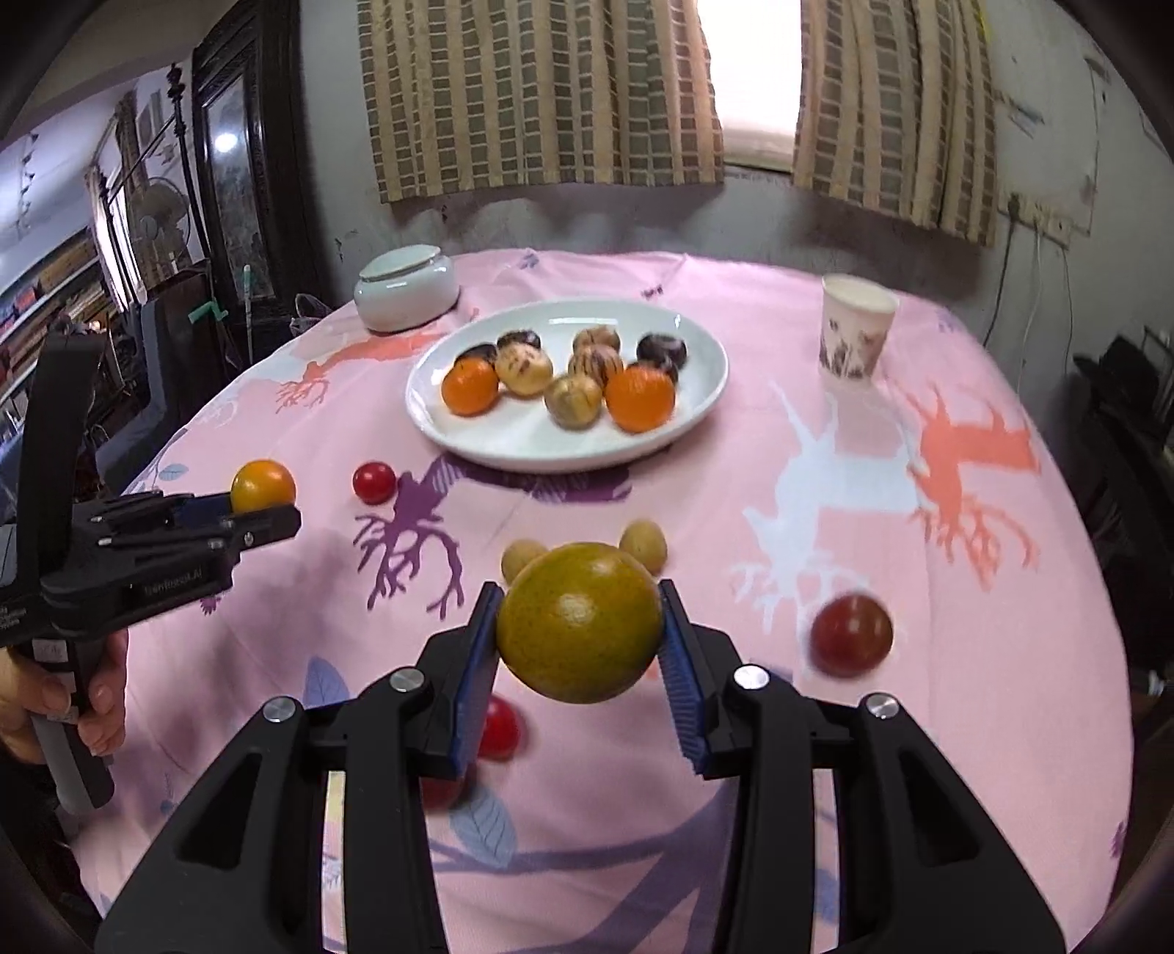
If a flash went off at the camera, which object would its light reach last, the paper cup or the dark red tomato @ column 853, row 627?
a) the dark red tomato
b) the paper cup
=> b)
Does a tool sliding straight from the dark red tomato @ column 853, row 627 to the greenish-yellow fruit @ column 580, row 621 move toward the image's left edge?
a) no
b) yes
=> b)
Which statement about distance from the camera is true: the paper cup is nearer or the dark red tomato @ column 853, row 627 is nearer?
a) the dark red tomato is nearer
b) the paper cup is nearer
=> a)
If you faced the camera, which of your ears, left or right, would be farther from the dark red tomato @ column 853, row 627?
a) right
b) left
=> a)
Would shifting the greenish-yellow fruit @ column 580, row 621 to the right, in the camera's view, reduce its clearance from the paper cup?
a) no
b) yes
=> b)
